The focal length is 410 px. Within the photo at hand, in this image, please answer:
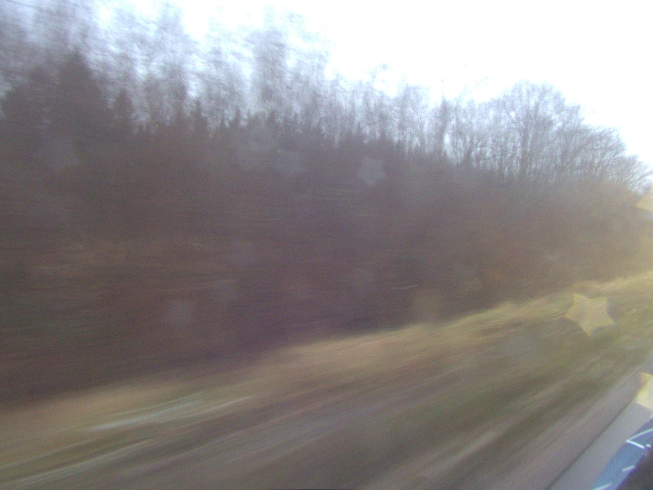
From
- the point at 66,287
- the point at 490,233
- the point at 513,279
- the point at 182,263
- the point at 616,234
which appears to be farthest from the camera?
the point at 616,234

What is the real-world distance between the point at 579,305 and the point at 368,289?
568 centimetres

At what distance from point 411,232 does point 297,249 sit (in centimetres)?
476

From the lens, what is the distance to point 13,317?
5248mm

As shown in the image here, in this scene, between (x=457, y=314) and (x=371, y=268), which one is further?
(x=457, y=314)

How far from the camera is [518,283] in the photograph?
1413 cm

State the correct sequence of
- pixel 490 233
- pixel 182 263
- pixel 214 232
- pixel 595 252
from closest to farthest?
pixel 182 263, pixel 214 232, pixel 490 233, pixel 595 252

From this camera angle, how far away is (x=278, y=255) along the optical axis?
8.09 metres

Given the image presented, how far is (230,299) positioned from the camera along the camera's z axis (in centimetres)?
743

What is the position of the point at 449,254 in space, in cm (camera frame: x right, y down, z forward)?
(381, 28, 1272)

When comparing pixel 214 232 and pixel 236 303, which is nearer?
pixel 214 232

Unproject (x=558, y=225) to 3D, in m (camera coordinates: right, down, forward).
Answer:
(12.62, -1.04, 22.44)

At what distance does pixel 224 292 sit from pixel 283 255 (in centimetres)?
151

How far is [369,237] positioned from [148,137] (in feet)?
17.7

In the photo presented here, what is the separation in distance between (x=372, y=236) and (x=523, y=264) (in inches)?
301

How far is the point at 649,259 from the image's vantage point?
3324 centimetres

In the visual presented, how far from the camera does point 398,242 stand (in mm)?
10716

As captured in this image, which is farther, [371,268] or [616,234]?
[616,234]

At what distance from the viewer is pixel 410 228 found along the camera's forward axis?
1255 centimetres

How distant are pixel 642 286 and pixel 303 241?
47.8 feet

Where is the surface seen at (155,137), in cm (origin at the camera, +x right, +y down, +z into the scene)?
(-301, -181, 702)

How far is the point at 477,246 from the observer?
12673 millimetres

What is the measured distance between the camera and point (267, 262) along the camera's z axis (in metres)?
7.71
